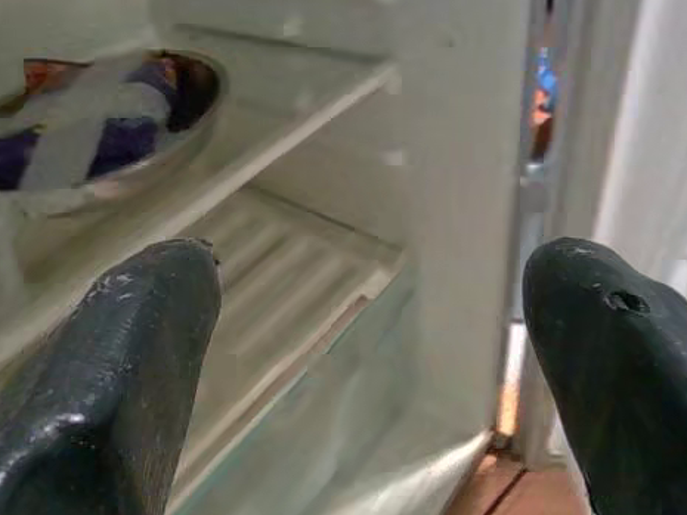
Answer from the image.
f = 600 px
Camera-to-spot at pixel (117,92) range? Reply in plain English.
The spot at pixel (117,92) lies at roughly 0.373 m from the camera.
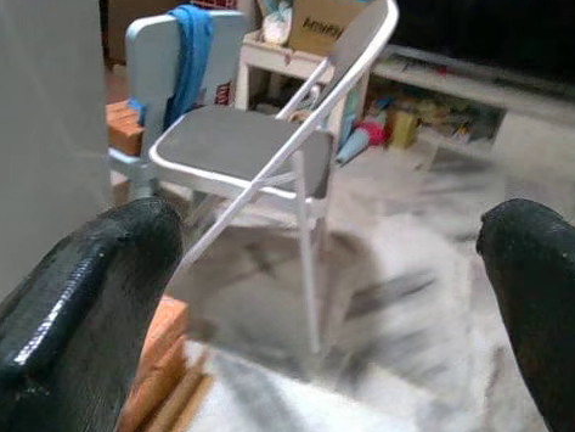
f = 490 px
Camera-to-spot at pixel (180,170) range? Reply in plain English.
The spot at pixel (180,170) lies at roughly 0.994 m from the camera.
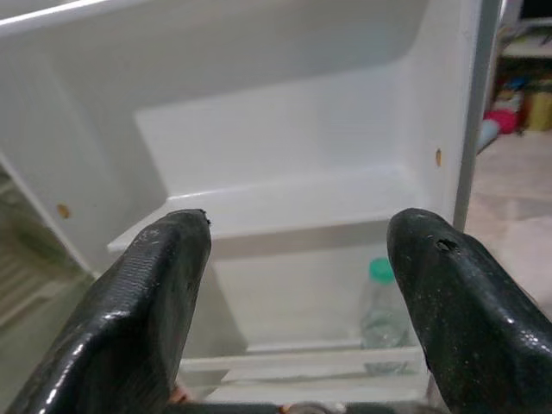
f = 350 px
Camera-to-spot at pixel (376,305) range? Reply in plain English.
The spot at pixel (376,305) lies at roughly 0.491 m from the camera.
